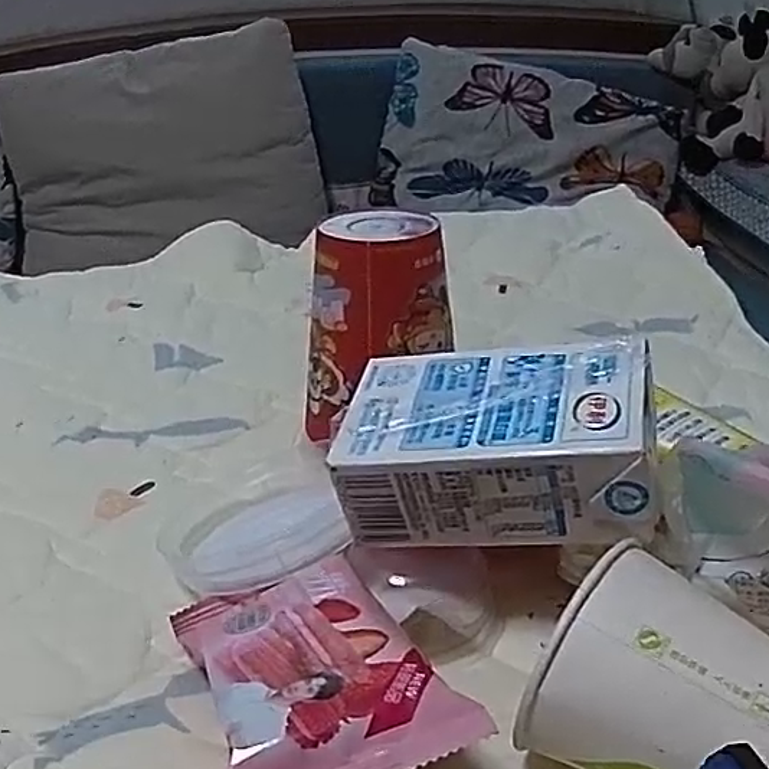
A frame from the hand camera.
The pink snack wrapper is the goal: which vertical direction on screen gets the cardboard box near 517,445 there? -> down
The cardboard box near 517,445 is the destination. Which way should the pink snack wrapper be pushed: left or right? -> right
